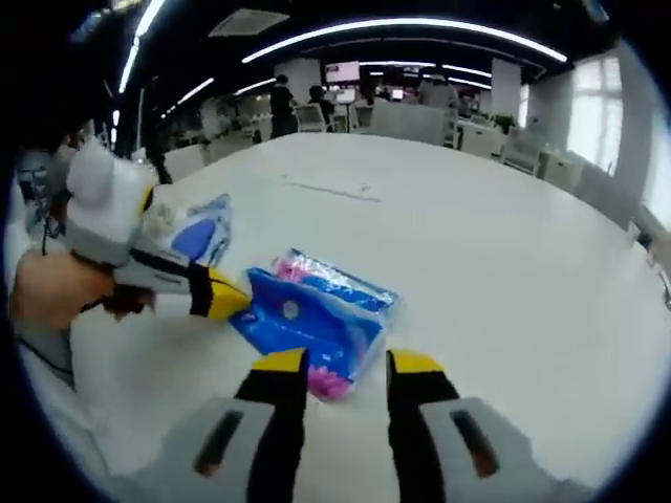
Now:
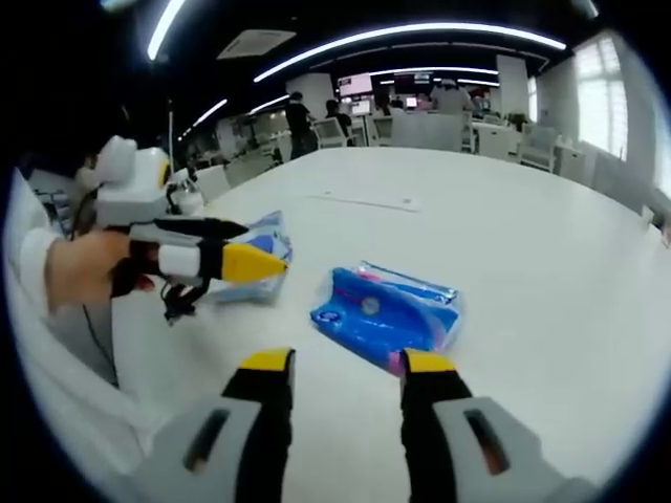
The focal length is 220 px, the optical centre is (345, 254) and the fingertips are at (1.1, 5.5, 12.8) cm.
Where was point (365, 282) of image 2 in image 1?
[286, 284]
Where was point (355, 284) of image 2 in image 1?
[274, 286]
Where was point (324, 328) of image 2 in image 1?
[241, 329]
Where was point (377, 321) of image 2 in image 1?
[295, 327]
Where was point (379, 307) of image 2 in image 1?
[298, 312]
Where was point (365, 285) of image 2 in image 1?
[285, 288]
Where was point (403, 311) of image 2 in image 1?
[324, 319]
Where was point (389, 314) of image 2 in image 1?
[309, 321]
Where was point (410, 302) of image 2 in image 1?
[332, 310]
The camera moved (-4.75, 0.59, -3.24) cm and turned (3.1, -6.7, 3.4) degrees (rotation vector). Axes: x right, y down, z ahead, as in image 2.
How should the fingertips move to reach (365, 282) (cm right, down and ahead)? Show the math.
Same point in image 1: (286, 284)
Lens distortion: small
Corrected for the turn = (286, 284) rotated by (-3.1, 6.7, -3.4) degrees = (315, 298)
Parallax in x = 315 - 365 = -50 px
Pixels from centre = 315 - 345 = -30 px
Depth = (focal length * move right - pixels from centre * move ahead) / parallax = (220 * (-4.75) - (-30) * (-3.24)) / (-50) = (-1045 - 97.2) / (-50) = -1142.2 / (-50) = 22.8 cm
Right of the camera = (x - centre x) * depth / focal length = (365 - 345) * 22.8 / 220 = 2.1 cm
Down from the camera = (y - centre y) * depth / focal length = (282 - 254) * 22.8 / 220 = 2.9 cm
Offset = (right, down, depth) - fingertips = (2.1, 2.9, 22.8) - (1.1, 5.5, 12.8) = (1.0, -2.6, 10.0) cm
Between the fingers? no
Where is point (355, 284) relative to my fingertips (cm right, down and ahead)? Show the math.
Same point in image 1: (274, 286)
Lens distortion: small
Corrected for the turn = (274, 286) rotated by (-3.1, 6.7, -3.4) degrees = (303, 300)
Parallax in x = 303 - 355 = -52 px
Pixels from centre = 303 - 345 = -42 px
Depth = (focal length * move right - pixels from centre * move ahead) / parallax = (220 * (-4.75) - (-42) * (-3.24)) / (-52) = (-1045 - 136.08) / (-52) = -1181.08 / (-52) = 22.7 cm
Right of the camera = (x - centre x) * depth / focal length = (355 - 345) * 22.7 / 220 = 1.0 cm
Down from the camera = (y - centre y) * depth / focal length = (284 - 254) * 22.7 / 220 = 3.1 cm
Offset = (right, down, depth) - fingertips = (1.0, 3.1, 22.7) - (1.1, 5.5, 12.8) = (-0.1, -2.4, 9.9) cm
Between the fingers? no
